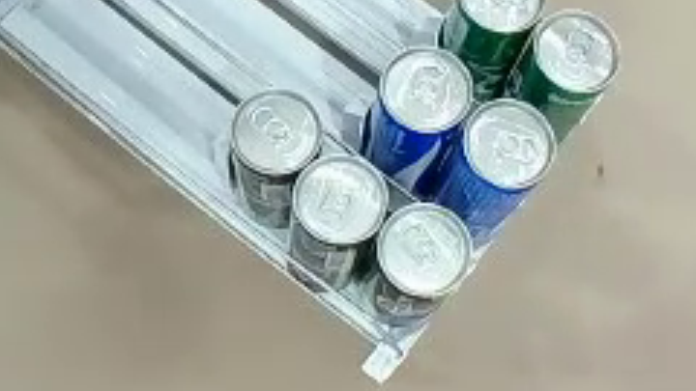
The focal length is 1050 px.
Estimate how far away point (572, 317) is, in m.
0.677
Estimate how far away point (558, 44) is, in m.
0.578
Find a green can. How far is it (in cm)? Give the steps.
Pixel: (572, 59)
Edge pixels: (531, 40), (599, 94)
Size in pixels = sqrt((599 - 531)**2 + (94 - 40)**2) = 87 px
Physical size ~ 4.9 cm
Distance = focal length * physical size / size in pixels = 1050 * 4.9 / 87 = 59.1 cm
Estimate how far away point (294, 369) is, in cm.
65.6
